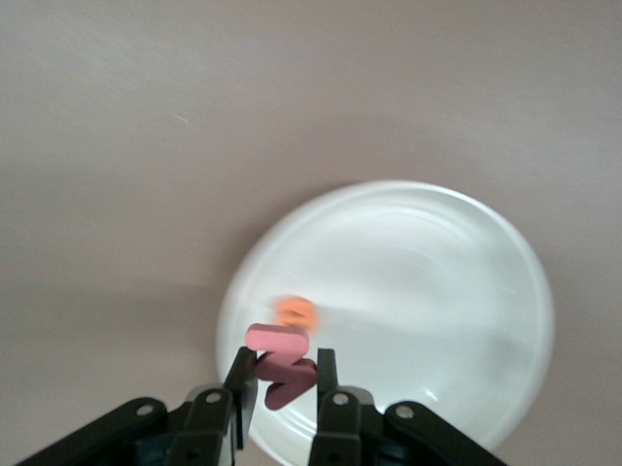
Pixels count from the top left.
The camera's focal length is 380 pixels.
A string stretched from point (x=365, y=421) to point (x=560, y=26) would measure 9.8 inches.
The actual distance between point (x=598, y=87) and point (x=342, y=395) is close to 9.7 inches.
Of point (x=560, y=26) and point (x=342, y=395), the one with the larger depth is point (x=560, y=26).
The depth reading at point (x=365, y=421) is 4.4 inches.
